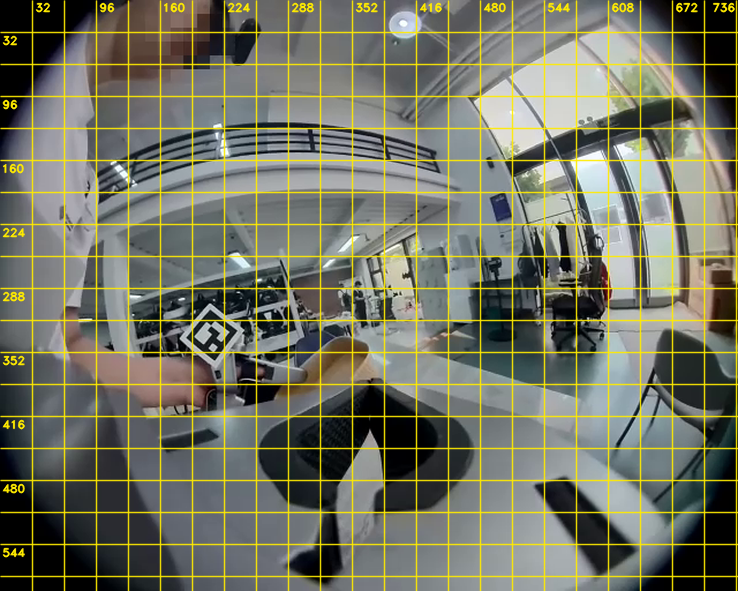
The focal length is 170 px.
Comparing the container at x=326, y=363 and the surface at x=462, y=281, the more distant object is the surface at x=462, y=281.
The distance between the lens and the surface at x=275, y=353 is 2.05 m.
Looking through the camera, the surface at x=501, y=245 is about 2.49 m away.
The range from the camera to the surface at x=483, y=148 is 2.16 m.
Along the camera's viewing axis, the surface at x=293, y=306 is 1.69 m out.
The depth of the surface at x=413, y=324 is 4.26 m.
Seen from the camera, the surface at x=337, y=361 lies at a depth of 0.30 m.
